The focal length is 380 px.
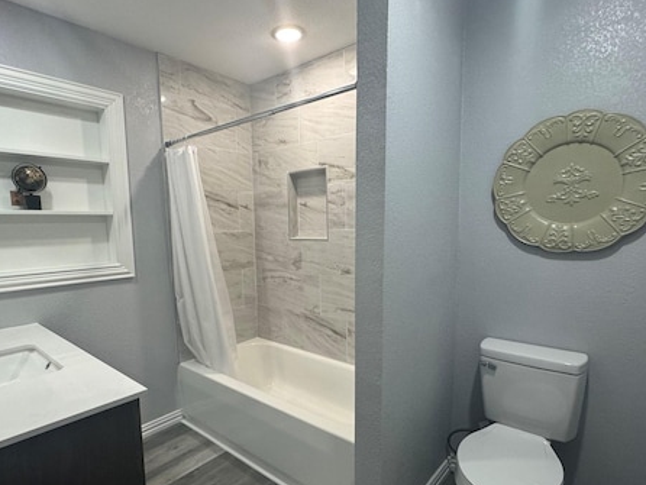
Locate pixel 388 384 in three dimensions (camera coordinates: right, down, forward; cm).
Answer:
(24, 54, 139)

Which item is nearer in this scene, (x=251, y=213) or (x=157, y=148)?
(x=157, y=148)

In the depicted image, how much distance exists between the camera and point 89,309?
6.67 feet

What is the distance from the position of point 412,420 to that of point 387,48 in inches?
56.4

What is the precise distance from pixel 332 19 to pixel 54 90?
148 centimetres

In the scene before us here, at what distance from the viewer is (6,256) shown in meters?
1.80

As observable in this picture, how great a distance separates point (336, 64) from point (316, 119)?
0.34 m

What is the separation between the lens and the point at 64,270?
6.37 feet

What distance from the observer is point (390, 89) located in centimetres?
129

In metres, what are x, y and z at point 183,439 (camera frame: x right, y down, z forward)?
(-0.89, 1.25, 2.23)

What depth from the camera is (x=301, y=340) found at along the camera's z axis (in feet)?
8.79

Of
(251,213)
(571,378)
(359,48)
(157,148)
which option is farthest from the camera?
(251,213)

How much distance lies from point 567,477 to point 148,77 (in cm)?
304

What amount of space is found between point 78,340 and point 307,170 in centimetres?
173

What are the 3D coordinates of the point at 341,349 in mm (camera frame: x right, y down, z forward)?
(114, 729, 2488)

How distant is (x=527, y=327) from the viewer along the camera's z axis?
1.76m

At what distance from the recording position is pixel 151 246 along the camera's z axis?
7.64ft

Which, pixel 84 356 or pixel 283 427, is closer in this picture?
pixel 84 356

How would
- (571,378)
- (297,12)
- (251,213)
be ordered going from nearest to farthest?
1. (571,378)
2. (297,12)
3. (251,213)

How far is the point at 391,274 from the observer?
136 cm

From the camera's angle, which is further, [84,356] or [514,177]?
[514,177]

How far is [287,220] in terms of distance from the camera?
2.69m

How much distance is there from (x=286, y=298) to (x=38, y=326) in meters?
1.52
